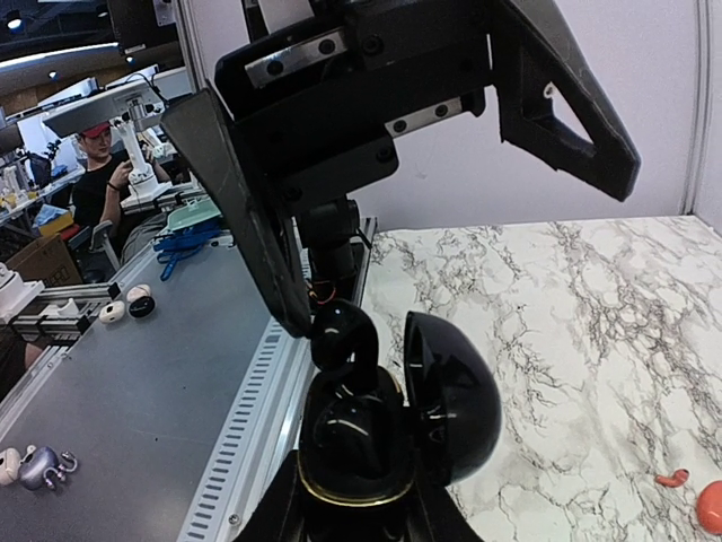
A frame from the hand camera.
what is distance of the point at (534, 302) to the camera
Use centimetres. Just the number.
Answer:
48
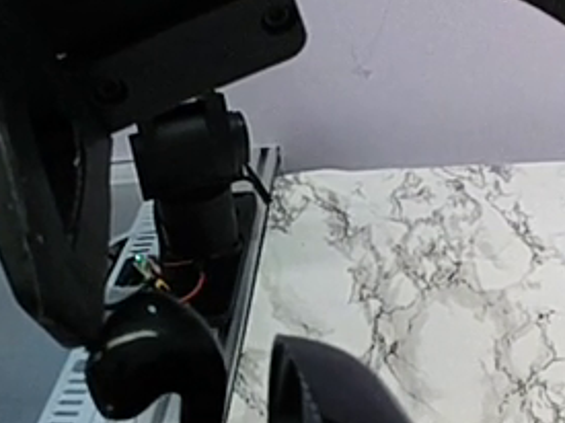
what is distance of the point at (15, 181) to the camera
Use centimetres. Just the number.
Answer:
9
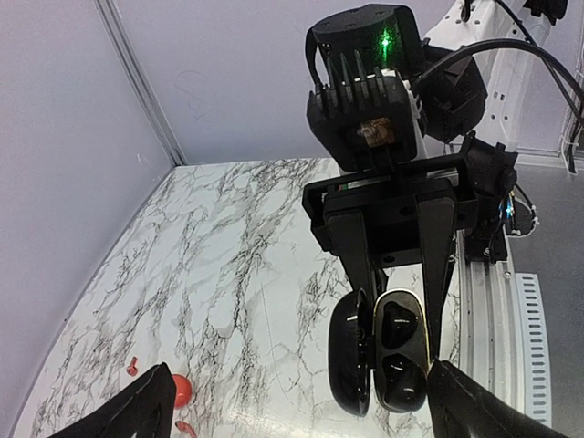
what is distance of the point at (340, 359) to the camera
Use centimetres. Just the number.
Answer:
11
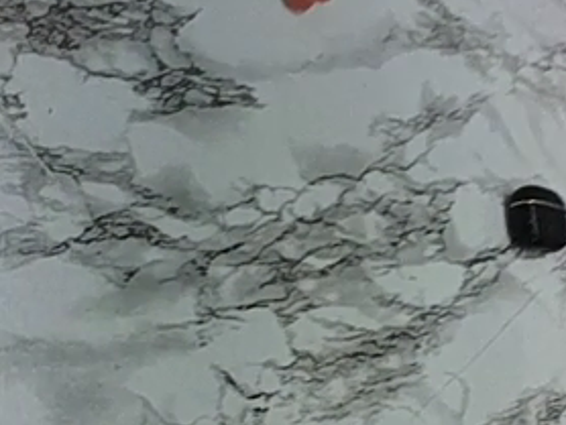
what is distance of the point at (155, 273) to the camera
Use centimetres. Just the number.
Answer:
29
